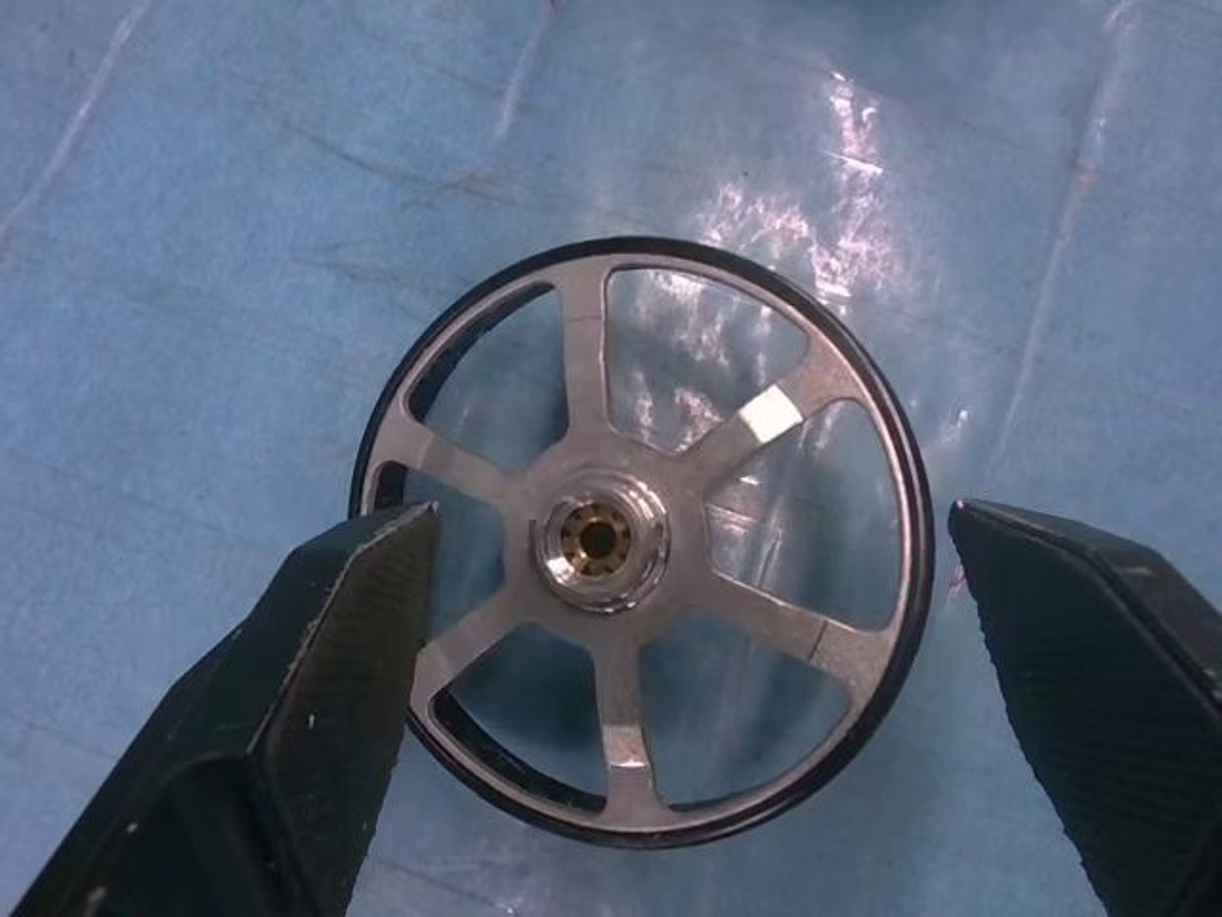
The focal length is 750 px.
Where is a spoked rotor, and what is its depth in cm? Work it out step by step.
Location: (640, 554)
Edges: (566, 246), (734, 830)
Apparent size = sqrt((734 - 566)^2 + (830 - 246)^2) = 608 px
True size ≈ 8.4 cm
Depth = focal length * true size / apparent size = 750 * 8.4 / 608 = 10.4 cm
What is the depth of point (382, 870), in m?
0.123
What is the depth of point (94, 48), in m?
0.140
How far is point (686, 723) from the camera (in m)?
0.126
